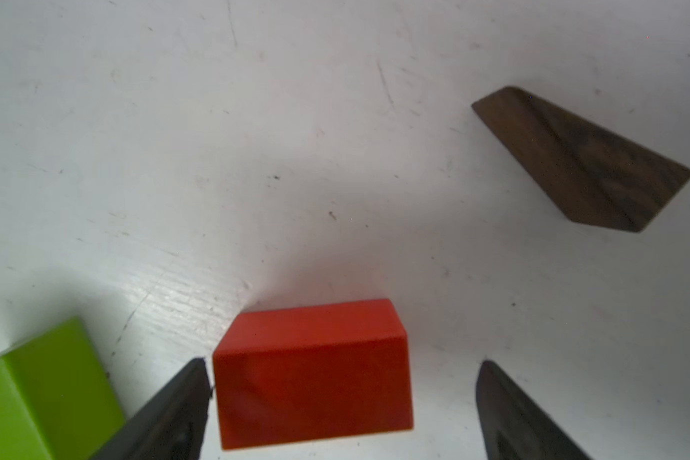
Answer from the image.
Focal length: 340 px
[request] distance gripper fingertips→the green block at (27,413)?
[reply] 9.6 cm in a straight line.
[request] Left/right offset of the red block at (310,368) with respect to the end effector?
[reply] My estimate is 0.8 cm to the left.
